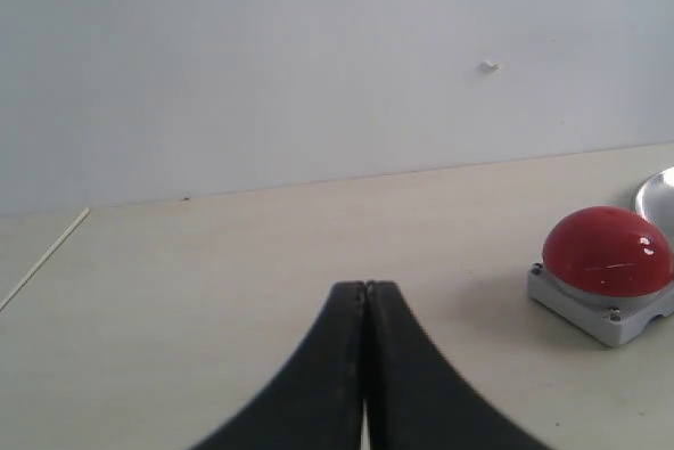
If the end effector travels 100 millimetres straight along where it's pointed, does it stop short of the red button located at (603, 250)? Yes.
How far laterally do the gripper fingers have to travel to be aligned with the red button located at (603, 250), in mm? Spell it out. Right one hundred seventy millimetres.
